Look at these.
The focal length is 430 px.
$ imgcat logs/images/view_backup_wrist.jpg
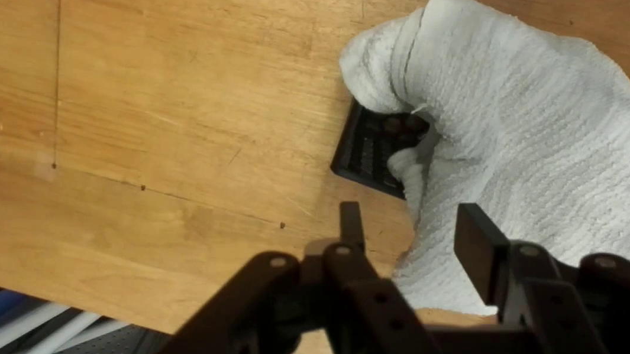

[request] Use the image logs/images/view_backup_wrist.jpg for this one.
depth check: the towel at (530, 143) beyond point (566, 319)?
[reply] Yes.
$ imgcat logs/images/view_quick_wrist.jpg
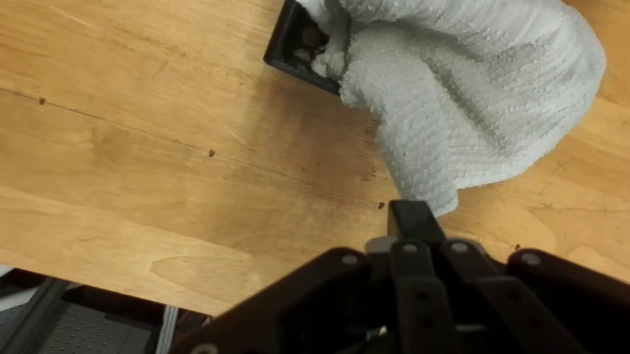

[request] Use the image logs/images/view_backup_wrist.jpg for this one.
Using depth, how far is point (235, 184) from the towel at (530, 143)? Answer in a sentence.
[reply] My estimate is 10.2 inches.
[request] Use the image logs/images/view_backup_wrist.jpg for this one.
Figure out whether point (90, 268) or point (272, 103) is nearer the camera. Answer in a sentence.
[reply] The nearer one is point (272, 103).
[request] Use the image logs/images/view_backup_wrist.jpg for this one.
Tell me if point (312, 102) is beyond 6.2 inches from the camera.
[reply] Yes.
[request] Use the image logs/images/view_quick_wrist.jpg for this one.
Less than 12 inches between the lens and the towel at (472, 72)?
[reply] Yes.
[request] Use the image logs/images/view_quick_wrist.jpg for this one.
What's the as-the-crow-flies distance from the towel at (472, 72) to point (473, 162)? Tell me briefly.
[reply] Roughly 2.0 inches in a straight line.
